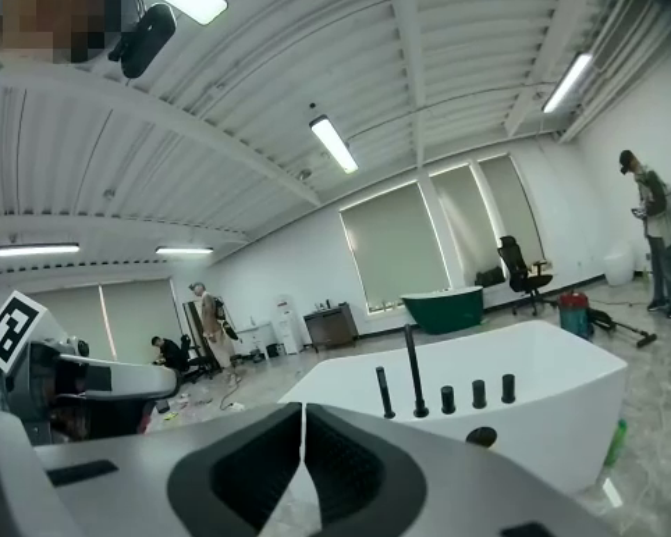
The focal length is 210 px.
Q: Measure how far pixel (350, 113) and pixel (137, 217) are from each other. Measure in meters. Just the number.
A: 3.48
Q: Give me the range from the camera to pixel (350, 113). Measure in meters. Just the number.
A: 2.42
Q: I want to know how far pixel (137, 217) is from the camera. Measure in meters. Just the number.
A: 2.47
